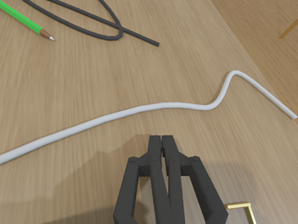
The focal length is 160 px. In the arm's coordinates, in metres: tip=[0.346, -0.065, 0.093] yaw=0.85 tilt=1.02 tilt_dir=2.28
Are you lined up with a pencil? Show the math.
Pencil: at (24, 20)
Spot straight below the gripper: (157, 143)
Offset right in the picture ≈ -0.154 m
Offset up in the picture ≈ 0.134 m
Picture right, in the arm's axes = (cos(yaw), sin(yaw)) = (cos(0.85), sin(0.85)) = (0.660, 0.751)
Picture up, in the arm's axes = (-sin(yaw), cos(yaw)) = (-0.751, 0.660)
Move = offset right × picture right + offset up × picture up = -0.154 × (0.660, 0.751) + 0.134 × (-0.751, 0.660) = (-0.202, -0.027) m
Goal = tip + move = (0.346, -0.065) + (-0.202, -0.027) = (0.144, -0.092) m
Length of the move = √((-0.202)² + (-0.027)²) = 0.204 m
Lined up (within 0.02 m)? 0.204 ≥ 0.02, so no
